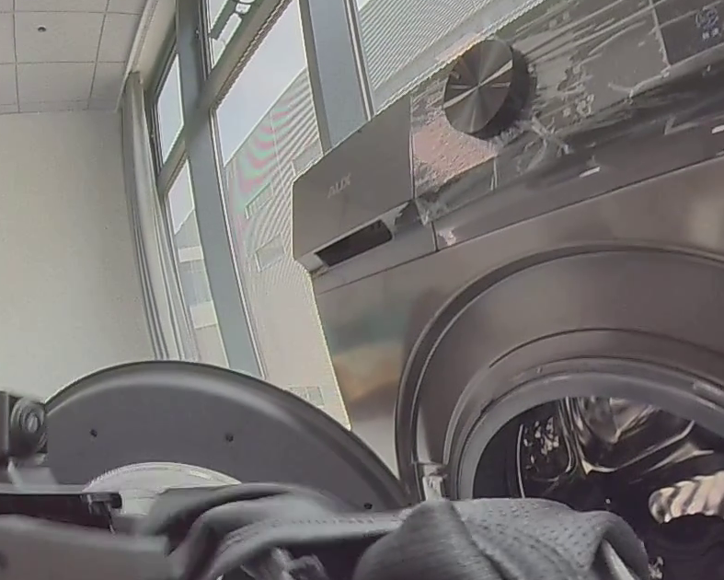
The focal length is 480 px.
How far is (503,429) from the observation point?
1.106 feet

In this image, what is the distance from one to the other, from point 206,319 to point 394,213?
3235 mm

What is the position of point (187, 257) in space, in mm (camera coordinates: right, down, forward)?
(-1289, -227, 3625)

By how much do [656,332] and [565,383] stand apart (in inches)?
2.76

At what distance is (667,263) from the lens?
199 mm

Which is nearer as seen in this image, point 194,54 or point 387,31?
point 387,31

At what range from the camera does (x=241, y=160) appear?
2.537 metres

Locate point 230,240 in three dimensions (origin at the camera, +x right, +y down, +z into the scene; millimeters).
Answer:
(-746, -269, 2795)

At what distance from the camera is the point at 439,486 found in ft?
1.341

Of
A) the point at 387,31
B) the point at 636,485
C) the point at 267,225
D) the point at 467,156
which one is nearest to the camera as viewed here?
the point at 467,156

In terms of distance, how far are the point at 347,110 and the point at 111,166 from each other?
3.188m

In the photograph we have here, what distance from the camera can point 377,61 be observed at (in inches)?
57.99

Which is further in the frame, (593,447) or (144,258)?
(144,258)

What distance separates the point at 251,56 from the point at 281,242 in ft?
3.132

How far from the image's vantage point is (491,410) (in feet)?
1.075

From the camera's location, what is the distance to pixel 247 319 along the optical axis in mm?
2758

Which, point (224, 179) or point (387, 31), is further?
point (224, 179)

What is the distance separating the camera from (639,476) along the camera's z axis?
0.519 m

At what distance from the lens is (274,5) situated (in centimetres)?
197.1

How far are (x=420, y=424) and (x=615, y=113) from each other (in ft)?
0.982

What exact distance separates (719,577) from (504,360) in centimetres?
29.0

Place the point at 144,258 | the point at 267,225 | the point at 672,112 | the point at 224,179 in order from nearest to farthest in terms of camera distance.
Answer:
the point at 672,112
the point at 267,225
the point at 224,179
the point at 144,258

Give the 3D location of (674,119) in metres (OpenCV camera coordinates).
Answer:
(0.138, -0.080, 0.177)
